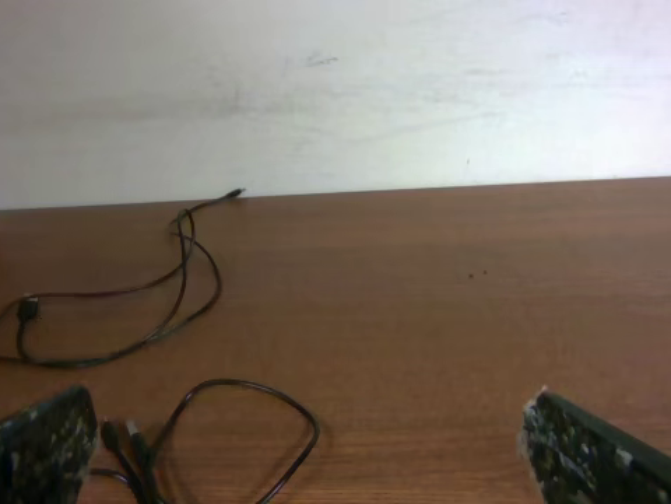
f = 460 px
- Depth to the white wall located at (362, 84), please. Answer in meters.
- 0.560 m.
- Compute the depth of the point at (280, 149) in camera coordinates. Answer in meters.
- 0.604 m.
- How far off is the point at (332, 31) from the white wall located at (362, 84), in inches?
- 2.8 in.
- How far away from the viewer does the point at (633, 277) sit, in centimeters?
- 41.5 cm.
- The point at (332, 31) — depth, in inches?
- 20.9 in.
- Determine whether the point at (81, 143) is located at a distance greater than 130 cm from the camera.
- No.
